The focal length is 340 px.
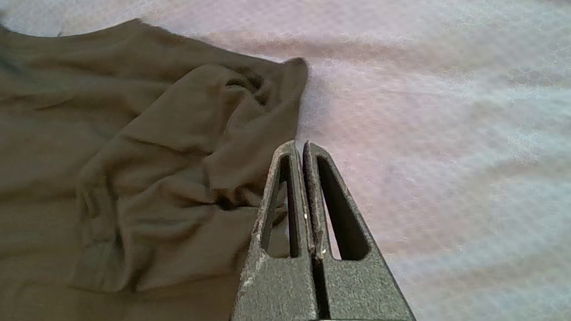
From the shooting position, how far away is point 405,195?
8.58 inches

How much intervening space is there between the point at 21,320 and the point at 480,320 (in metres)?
0.306

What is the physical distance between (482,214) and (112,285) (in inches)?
9.50

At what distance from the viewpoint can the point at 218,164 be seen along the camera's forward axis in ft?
0.747

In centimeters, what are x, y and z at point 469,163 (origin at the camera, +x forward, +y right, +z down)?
(21.7, 11.6, 0.2)

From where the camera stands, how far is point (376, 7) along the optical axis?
0.773 ft

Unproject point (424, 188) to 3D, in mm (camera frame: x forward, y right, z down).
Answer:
(216, 88, 18)

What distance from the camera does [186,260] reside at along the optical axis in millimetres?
225

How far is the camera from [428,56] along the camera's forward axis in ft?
0.757

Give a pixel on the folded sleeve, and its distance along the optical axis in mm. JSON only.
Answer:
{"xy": [171, 176], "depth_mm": 238}

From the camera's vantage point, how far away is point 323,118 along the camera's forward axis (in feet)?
0.790

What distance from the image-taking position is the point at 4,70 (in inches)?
11.52

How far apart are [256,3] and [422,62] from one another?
131mm

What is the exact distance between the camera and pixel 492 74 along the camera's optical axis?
22.4cm

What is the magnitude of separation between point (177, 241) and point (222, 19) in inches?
6.78
